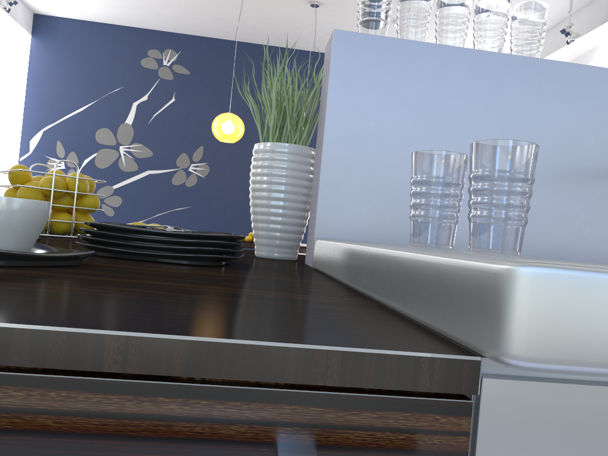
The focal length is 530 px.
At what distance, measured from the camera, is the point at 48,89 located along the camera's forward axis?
276 inches

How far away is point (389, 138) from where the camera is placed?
1.00 meters

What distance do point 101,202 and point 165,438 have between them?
7333mm

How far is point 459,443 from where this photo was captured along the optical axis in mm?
281

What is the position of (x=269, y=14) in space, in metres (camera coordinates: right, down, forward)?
(-0.41, -2.55, 6.32)

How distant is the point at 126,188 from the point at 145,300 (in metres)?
7.15

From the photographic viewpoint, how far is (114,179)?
23.3 feet

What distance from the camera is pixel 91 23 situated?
279 inches

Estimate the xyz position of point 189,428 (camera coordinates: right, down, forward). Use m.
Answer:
(-0.06, 0.10, 0.27)

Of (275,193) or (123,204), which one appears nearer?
(275,193)

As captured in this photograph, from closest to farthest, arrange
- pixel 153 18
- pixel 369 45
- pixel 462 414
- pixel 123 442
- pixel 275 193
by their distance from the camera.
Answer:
pixel 123 442 < pixel 462 414 < pixel 369 45 < pixel 275 193 < pixel 153 18

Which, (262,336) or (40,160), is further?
(40,160)

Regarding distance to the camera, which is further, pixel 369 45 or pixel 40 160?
pixel 40 160

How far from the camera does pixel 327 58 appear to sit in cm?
104

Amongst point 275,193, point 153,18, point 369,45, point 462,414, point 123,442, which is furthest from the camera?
point 153,18

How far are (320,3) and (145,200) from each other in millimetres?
3385

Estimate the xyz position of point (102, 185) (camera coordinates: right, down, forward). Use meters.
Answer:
(-2.69, -0.56, 7.09)

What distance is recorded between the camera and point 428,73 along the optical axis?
1.01 metres

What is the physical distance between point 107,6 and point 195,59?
125 centimetres

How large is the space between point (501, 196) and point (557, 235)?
0.57 metres

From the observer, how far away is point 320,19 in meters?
6.33

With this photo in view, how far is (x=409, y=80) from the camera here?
101 centimetres

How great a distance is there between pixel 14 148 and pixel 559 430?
817 cm
